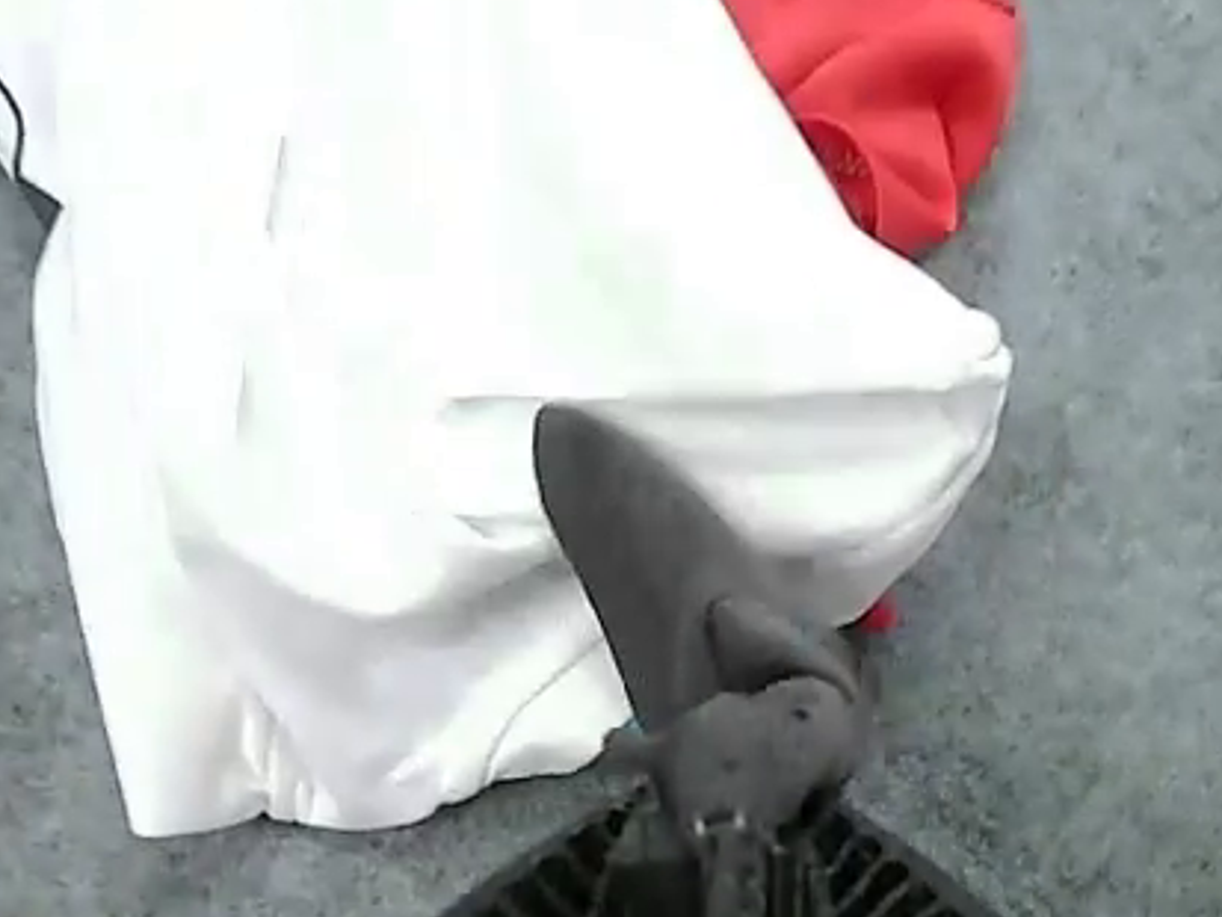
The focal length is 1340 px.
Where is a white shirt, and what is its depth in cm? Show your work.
Pixel: (403, 288)
Opposite edges: (36, 394), (828, 183)
Size in the image = sqrt((828 - 36)^2 + (394 - 183)^2) = 820 px
Real size: about 16.6 cm
Depth = focal length * real size / size in the image = 1340 * 16.6 / 820 = 27.1 cm
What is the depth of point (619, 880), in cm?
11.9
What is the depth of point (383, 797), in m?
0.282
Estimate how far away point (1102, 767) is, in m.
0.323
